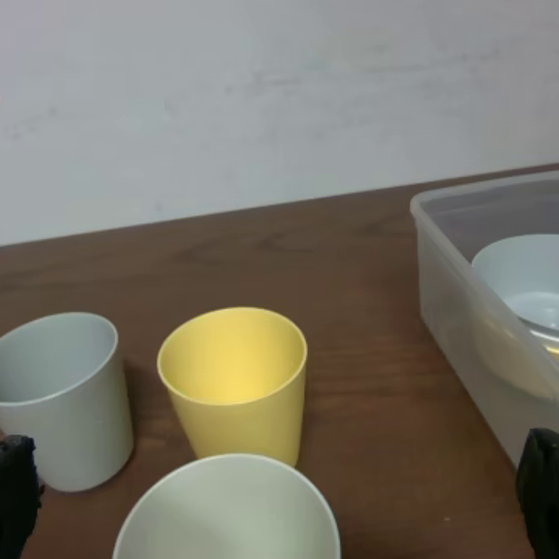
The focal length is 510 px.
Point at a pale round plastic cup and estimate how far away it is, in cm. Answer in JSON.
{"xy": [72, 390], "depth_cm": 24.7}
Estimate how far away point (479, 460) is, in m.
0.285
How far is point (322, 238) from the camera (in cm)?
52.6
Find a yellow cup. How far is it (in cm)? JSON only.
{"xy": [230, 359], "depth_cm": 30.0}
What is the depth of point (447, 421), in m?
0.311
